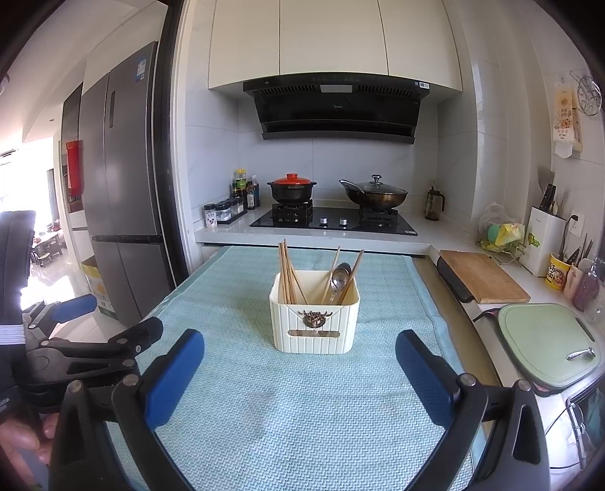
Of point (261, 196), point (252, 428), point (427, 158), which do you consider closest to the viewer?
point (252, 428)

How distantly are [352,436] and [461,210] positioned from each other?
107.2cm

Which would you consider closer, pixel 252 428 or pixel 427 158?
pixel 252 428

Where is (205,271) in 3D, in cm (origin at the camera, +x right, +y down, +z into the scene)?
(-32.8, 3.5, 77.5)

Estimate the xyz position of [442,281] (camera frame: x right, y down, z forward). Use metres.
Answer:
(0.489, 0.067, 0.685)

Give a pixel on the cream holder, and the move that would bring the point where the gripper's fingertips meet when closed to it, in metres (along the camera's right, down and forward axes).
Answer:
[315,325], offset (0.028, 0.078, 0.277)

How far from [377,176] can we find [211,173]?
33.13 inches

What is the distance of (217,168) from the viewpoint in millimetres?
1138

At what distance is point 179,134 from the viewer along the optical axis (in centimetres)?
77.4

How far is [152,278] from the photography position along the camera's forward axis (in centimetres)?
111.5

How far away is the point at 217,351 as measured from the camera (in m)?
0.45

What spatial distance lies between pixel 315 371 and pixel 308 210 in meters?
0.92

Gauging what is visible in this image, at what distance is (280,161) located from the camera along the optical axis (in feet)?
4.44

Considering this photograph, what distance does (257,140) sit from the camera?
1317 millimetres

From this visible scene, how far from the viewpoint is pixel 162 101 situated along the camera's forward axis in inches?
27.08

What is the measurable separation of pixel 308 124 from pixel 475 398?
1.36m

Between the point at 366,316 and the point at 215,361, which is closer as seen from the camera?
the point at 215,361

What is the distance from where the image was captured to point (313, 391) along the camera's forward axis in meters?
0.36
